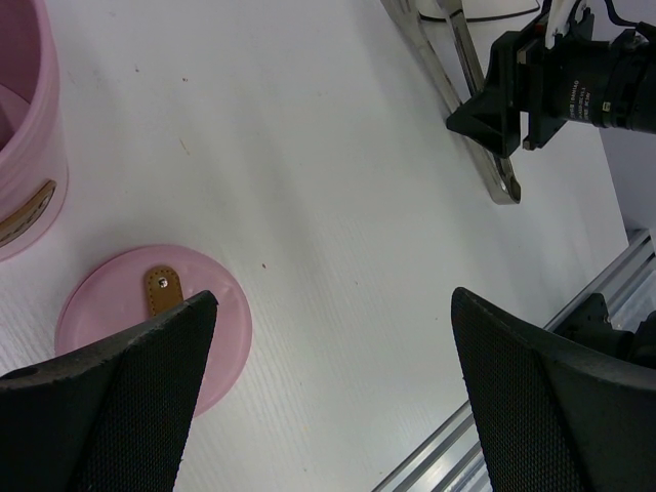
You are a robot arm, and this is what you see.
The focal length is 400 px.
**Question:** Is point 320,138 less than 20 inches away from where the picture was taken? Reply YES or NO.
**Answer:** YES

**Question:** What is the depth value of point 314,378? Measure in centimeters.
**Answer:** 30.5 centimeters

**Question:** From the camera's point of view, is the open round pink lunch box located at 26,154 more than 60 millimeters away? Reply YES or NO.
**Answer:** YES

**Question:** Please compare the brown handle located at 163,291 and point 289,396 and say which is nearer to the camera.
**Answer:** The brown handle located at 163,291

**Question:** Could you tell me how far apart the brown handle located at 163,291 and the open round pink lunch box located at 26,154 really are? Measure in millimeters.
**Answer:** 134 millimeters

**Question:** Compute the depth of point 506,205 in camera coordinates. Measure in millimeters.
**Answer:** 449 millimeters

